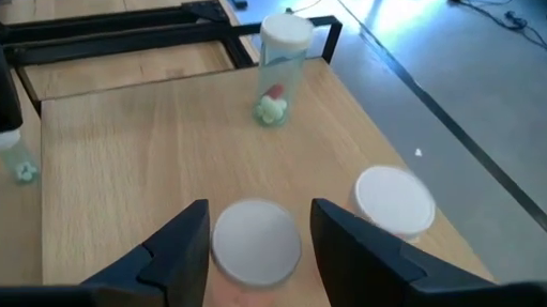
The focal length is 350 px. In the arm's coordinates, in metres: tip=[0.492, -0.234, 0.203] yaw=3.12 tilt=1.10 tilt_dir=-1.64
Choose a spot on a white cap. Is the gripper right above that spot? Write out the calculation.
White cap: at (255, 236)
Going straight down, the gripper lands at: (266, 212)
Offset right in the picture ≈ -0.004 m
Offset up in the picture ≈ -0.010 m
Picture right, in the arm's axes = (cos(yaw), sin(yaw)) = (cos(3.12), sin(3.12)) = (-1.000, 0.022)
Picture up, in the arm's axes = (-sin(yaw), cos(yaw)) = (-0.022, -1.000)
Move = offset right · picture right + offset up · picture up = -0.004 · (-1.000, 0.022) + (-0.010) · (-0.022, -1.000) = (0.004, 0.010) m
New position = tip + move = (0.492, -0.234) + (0.004, 0.010) = (0.496, -0.224) m
Distance to move = √(0.004² + 0.010²) = 0.011 m
Lined up (within 0.02 m)? 0.011 < 0.02, so yes
